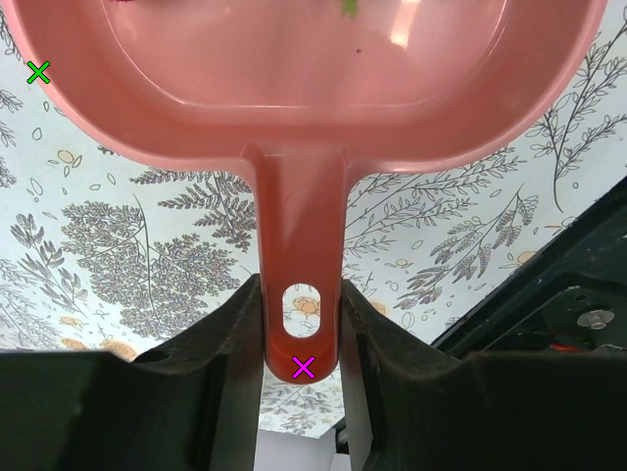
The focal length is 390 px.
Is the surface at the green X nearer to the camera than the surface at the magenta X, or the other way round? the surface at the green X
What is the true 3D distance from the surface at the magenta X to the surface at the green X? 11.3 cm
